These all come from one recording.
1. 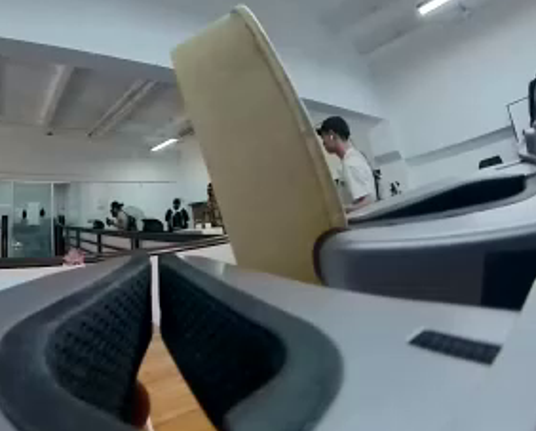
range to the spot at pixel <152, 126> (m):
5.16
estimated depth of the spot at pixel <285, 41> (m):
2.73
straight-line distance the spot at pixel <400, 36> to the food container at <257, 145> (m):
5.40
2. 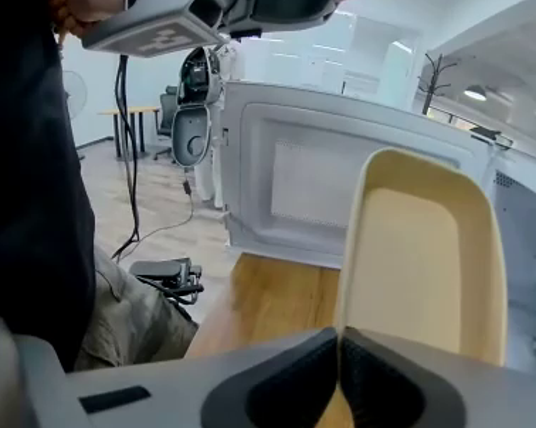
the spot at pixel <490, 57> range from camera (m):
2.11
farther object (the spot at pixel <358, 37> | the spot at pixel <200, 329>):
spot at pixel <358, 37>
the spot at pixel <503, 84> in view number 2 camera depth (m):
2.28
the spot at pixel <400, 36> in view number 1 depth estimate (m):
4.26
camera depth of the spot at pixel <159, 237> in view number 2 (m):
1.74
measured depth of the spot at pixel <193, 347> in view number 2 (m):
0.24
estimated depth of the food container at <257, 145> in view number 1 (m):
0.12
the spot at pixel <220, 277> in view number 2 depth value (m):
1.41
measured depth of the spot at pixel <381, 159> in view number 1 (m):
4.85
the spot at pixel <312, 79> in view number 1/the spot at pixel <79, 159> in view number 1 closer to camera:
spot at pixel <312, 79> in view number 1
